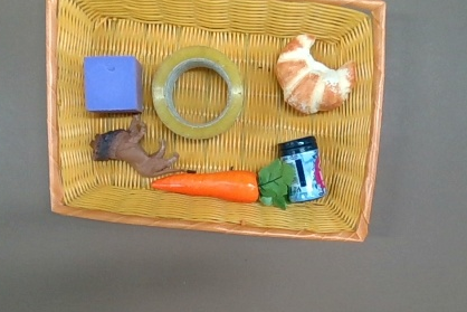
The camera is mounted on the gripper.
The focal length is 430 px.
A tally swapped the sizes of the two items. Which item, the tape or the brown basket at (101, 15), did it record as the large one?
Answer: The tape
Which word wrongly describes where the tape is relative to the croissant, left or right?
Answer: Right
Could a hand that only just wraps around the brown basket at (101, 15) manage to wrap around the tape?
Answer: Yes
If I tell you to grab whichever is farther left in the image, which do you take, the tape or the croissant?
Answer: The tape
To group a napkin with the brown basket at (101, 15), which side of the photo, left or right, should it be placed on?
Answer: Left
